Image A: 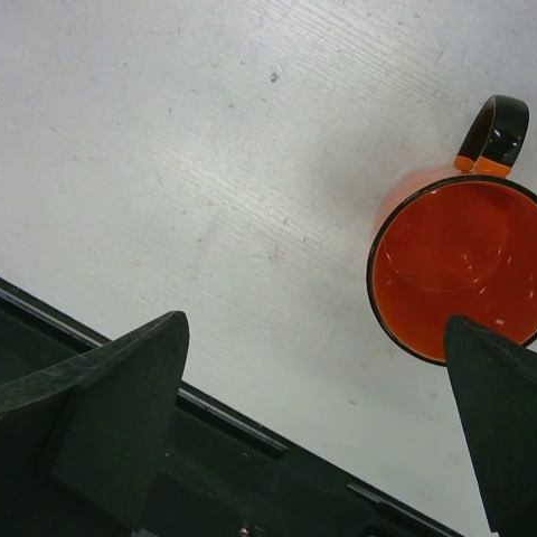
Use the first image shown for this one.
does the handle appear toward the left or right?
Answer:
right
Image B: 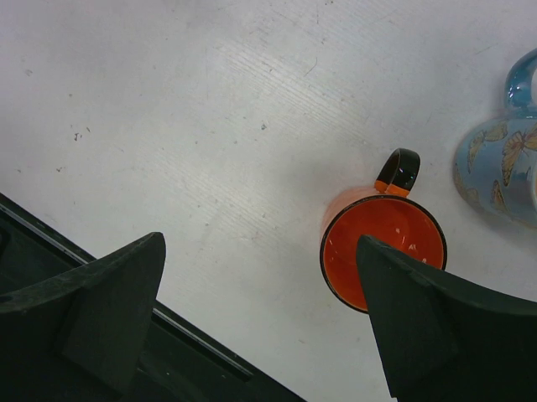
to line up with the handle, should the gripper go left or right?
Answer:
right
